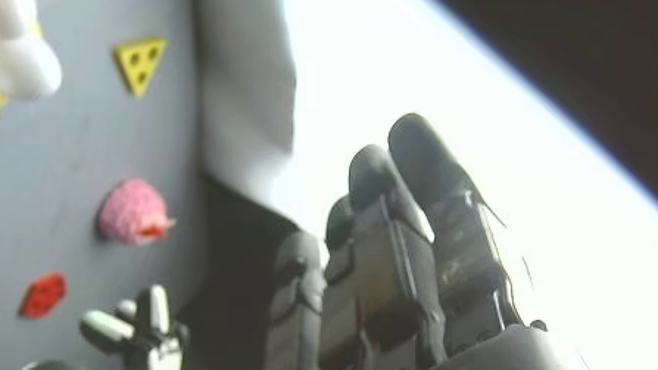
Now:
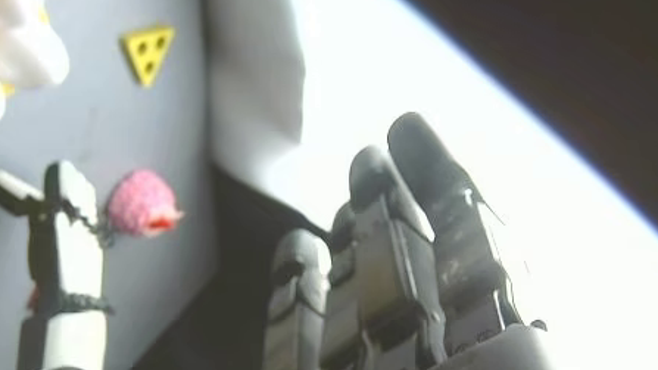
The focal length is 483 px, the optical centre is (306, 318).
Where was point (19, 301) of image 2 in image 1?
[12, 307]
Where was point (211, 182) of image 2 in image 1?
[202, 190]
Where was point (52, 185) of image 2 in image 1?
moved
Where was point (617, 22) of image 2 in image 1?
[596, 37]
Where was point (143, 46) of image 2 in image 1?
[135, 57]
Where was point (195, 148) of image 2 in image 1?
[187, 156]
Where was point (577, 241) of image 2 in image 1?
[562, 248]
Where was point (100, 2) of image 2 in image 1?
[93, 14]
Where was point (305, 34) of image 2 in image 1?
[295, 46]
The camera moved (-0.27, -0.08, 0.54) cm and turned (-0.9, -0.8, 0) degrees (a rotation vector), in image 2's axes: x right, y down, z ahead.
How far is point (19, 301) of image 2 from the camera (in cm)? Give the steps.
Match in image 1: (12, 307)
Lens distortion: small
Corrected for the turn = (12, 307) rotated by (0.9, 0.8, 0) degrees = (21, 300)
Shift in x = 21 - 19 = 2 px, too small to triangulate
Depth by eye ≈ 46.9 cm
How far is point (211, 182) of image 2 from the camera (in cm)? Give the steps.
Match in image 1: (202, 190)
Lens distortion: small
Corrected for the turn = (202, 190) rotated by (0.9, 0.8, 0) degrees = (209, 182)
Shift in x = 209 - 211 = -2 px, too small to triangulate
Depth by eye ≈ 66.7 cm
